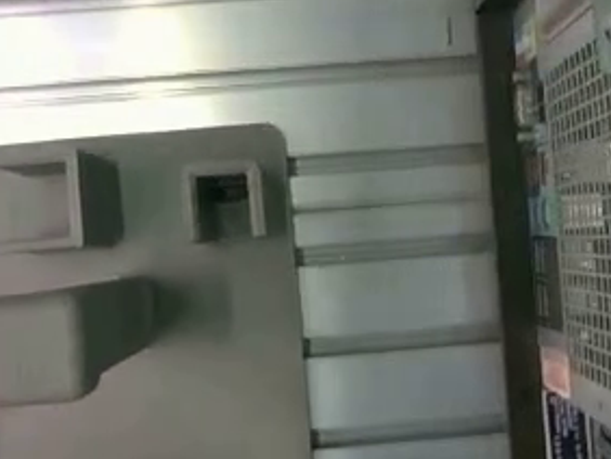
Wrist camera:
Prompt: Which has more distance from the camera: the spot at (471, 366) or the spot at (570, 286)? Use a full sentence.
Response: Of the spot at (570, 286) and the spot at (471, 366), the more distant from the viewpoint is the spot at (471, 366).

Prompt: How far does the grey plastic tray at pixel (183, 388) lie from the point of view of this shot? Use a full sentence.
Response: The grey plastic tray at pixel (183, 388) has a depth from the camera of 14.5 inches.

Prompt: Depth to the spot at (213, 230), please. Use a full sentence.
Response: Looking through the camera, the spot at (213, 230) is about 13.9 inches away.

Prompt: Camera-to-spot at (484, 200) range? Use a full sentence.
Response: Seen from the camera, the spot at (484, 200) lies at a depth of 14.7 inches.

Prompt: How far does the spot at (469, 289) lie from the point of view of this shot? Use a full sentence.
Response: The photo places the spot at (469, 289) at a depth of 14.7 inches.

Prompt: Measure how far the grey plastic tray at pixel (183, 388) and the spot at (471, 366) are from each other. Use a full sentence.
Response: The grey plastic tray at pixel (183, 388) and the spot at (471, 366) are 4.9 inches apart.

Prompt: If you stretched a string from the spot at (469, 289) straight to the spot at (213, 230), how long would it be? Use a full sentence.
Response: From the spot at (469, 289) to the spot at (213, 230) it is 4.5 inches.

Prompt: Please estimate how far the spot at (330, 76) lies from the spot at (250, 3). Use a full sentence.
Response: The spot at (330, 76) and the spot at (250, 3) are 1.9 inches apart.

